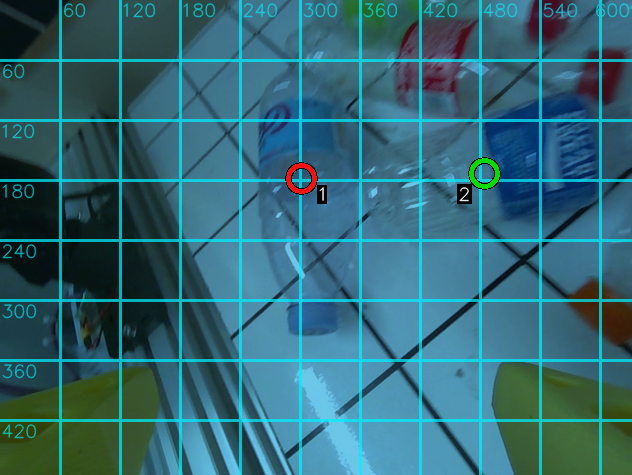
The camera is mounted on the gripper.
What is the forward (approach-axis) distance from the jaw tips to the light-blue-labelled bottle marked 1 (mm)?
Around 181mm to go.
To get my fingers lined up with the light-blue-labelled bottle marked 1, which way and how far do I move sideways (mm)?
For the light-blue-labelled bottle marked 1: 12mm left.
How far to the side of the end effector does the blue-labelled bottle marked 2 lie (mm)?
Close to 87mm right.
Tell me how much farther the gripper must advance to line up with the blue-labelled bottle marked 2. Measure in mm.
134mm from the fingertips.
